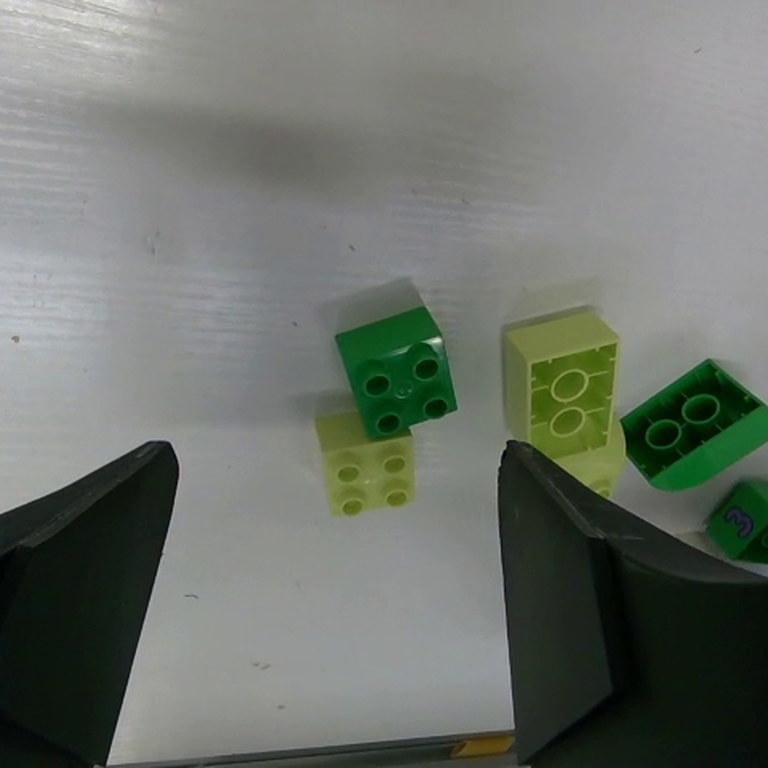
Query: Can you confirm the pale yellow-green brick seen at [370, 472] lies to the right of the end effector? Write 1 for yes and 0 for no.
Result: 1
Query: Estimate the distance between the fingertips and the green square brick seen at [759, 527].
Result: 9.0 inches
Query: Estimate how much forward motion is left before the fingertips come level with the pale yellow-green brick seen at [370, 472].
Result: 1.3 inches
